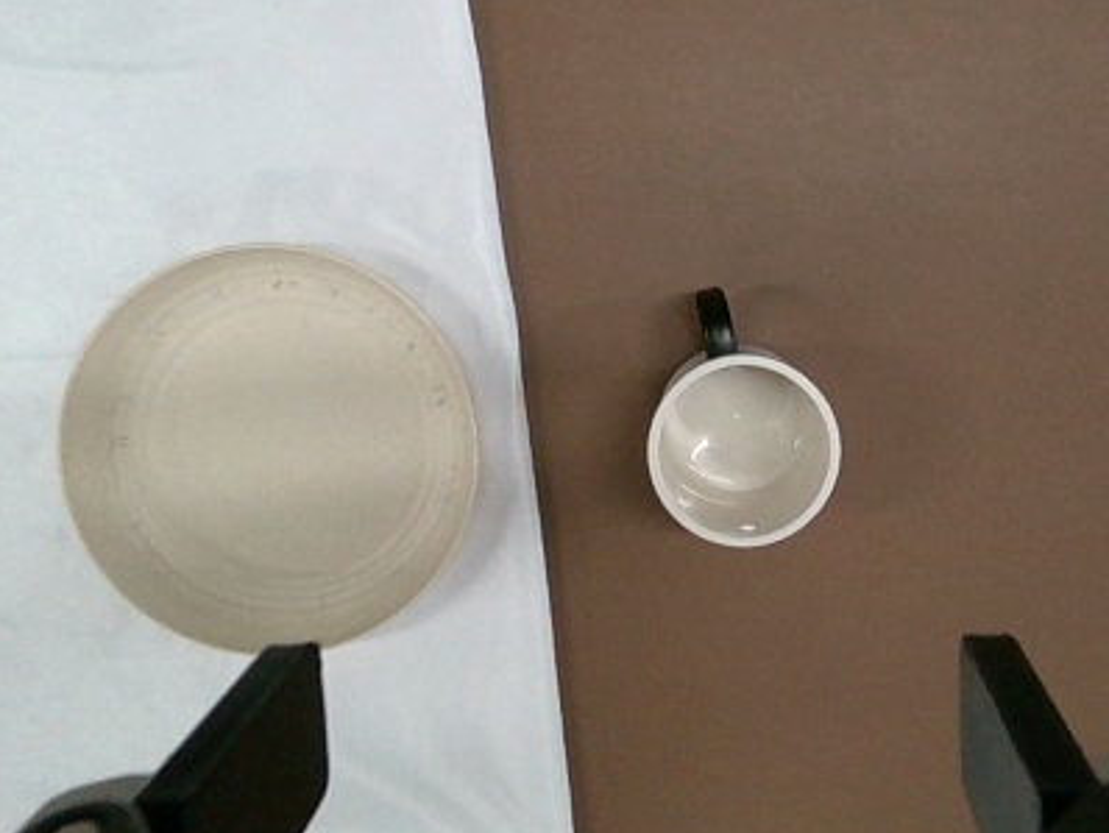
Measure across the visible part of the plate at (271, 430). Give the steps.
Real size ~ 22.2 cm
Edge pixels: (62, 468), (474, 425)
Apparent size = sqrt((474 - 62)**2 + (468 - 425)**2) = 414 px
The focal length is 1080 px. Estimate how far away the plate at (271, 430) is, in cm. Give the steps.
Depth = focal length * real size / apparent size = 1080 * 22.2 / 414 = 57.9 cm
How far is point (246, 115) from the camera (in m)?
0.595
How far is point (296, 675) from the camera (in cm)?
14.0
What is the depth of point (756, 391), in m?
0.602
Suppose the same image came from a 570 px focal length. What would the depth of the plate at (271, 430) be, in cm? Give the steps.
Depth = focal length * real size / apparent size = 570 * 22.2 / 414 = 30.6 cm
